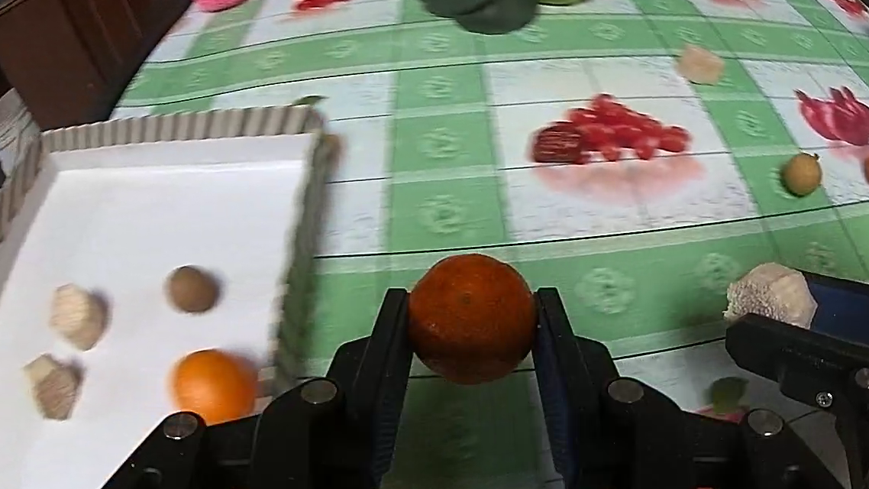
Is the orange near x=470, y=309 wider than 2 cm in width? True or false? True
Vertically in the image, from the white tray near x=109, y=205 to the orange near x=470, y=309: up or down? Down
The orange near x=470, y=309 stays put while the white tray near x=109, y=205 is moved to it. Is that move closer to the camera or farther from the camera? Closer
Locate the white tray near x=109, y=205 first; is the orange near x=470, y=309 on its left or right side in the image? Right
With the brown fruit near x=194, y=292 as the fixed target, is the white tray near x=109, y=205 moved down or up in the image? Down
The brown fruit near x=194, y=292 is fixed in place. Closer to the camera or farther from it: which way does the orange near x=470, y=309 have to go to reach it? Farther
